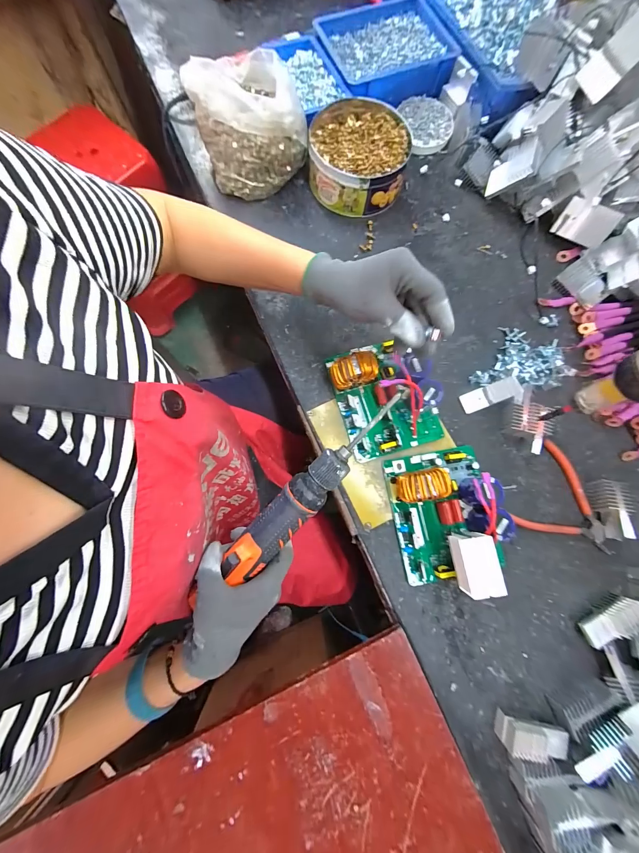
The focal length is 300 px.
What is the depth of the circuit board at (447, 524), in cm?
34.9
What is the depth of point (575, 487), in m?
0.383
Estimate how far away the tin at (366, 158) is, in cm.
46.2
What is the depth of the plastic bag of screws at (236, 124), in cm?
43.5
